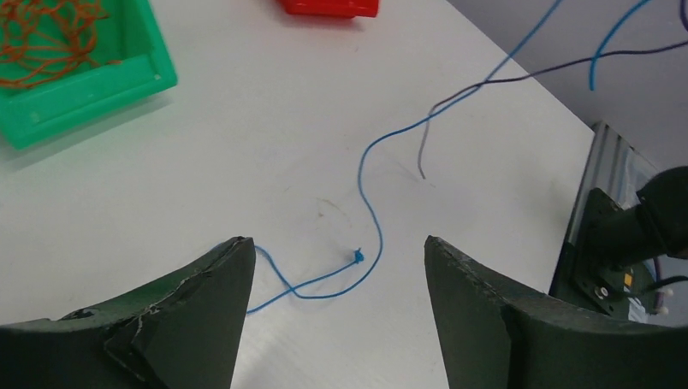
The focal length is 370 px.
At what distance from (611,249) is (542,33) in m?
0.396

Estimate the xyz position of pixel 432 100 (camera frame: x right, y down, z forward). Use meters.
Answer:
(0.113, -0.120, 0.477)

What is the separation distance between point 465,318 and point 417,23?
543mm

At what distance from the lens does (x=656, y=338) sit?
4.2 centimetres

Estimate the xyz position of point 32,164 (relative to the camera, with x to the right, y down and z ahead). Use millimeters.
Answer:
(-213, -21, 250)

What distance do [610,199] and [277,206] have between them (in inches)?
19.39

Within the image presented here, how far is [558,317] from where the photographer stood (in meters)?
0.070

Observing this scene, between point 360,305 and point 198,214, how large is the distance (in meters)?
0.146

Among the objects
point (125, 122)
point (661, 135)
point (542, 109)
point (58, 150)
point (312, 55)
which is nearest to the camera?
point (58, 150)

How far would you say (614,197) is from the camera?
0.552m

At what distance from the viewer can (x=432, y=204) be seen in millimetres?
388

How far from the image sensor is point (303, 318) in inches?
10.86

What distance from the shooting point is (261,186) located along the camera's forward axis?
0.315 meters

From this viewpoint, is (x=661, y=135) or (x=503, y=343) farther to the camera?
(x=661, y=135)

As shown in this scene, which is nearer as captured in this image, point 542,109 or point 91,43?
point 91,43

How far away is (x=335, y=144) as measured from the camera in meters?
0.372

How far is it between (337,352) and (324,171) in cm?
16.0

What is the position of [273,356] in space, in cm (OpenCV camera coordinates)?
(-4.9, 11.3, 25.4)

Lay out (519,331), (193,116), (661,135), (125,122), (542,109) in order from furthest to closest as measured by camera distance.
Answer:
1. (661,135)
2. (542,109)
3. (193,116)
4. (125,122)
5. (519,331)

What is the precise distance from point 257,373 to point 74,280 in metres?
0.129

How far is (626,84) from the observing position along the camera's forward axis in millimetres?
620

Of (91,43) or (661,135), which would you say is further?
(661,135)

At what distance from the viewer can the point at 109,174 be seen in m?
0.268
